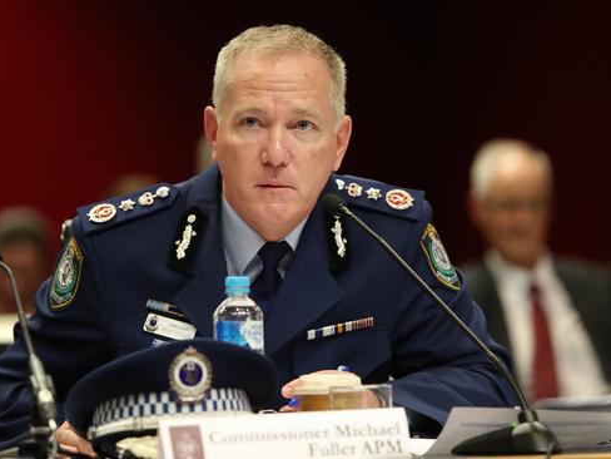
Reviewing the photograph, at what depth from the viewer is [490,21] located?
16914 mm

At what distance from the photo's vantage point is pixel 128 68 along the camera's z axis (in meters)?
15.9

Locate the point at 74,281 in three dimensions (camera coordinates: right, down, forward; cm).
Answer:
(-45, 10, 596)

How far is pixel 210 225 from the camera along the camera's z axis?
20.0 ft

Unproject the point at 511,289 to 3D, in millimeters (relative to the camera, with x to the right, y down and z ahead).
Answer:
(750, 216, 11193)

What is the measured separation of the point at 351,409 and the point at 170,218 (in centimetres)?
172

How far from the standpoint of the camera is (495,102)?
1690 centimetres

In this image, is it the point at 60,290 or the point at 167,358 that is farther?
the point at 60,290

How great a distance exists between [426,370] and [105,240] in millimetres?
687

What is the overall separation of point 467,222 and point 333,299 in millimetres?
11502

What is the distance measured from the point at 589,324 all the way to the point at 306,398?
665 cm

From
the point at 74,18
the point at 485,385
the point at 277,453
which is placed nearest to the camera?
the point at 277,453

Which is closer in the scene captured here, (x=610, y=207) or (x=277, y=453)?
(x=277, y=453)

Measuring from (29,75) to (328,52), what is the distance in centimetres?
952

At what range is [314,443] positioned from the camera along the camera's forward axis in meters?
4.10

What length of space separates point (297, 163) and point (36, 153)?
9.67 m

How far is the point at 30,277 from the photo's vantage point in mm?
12313

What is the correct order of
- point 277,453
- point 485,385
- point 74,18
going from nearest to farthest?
point 277,453, point 485,385, point 74,18

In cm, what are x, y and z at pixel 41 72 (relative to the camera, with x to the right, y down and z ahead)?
(-133, -79, 1550)

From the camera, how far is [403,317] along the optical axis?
615cm

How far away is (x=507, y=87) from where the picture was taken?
16.7 meters

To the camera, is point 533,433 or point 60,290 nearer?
point 533,433

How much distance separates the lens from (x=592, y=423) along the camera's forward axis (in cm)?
472
